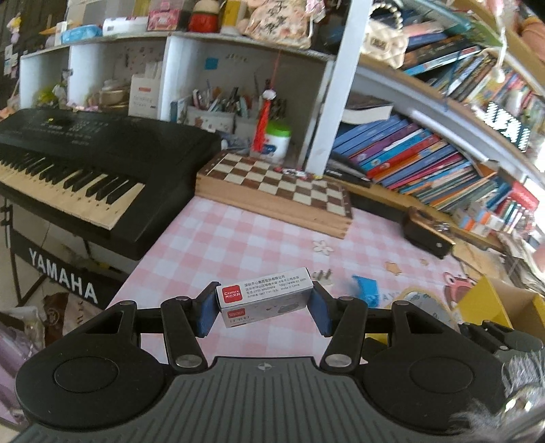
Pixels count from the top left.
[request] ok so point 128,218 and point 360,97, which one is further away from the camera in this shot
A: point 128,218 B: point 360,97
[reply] B: point 360,97
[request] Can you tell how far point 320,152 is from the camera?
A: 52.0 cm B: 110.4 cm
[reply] A: 52.0 cm
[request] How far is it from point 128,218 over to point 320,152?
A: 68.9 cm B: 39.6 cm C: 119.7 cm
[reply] B: 39.6 cm
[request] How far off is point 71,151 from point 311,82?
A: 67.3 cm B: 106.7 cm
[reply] A: 67.3 cm
